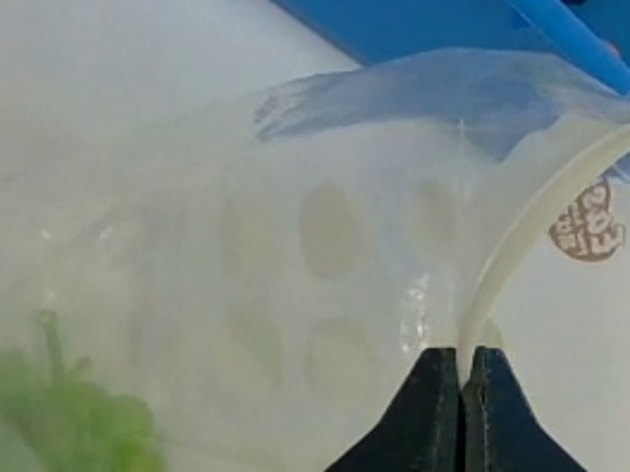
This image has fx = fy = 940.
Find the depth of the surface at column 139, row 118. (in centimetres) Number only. 38.1
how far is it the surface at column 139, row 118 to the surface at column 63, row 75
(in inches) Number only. 1.3
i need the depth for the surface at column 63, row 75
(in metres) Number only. 0.364
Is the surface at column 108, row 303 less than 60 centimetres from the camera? yes
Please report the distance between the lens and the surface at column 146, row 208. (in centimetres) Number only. 36.6
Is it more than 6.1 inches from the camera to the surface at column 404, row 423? no
